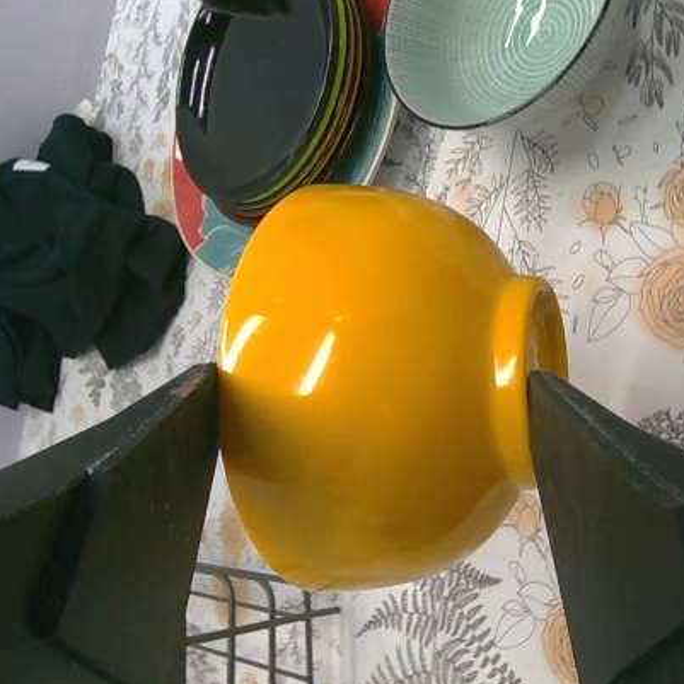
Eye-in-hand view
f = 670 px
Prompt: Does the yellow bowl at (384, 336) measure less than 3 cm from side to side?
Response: Nope.

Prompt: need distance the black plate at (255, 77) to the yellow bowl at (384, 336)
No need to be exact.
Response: About 30 cm.

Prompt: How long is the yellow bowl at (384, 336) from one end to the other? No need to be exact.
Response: I'd say 9 cm.

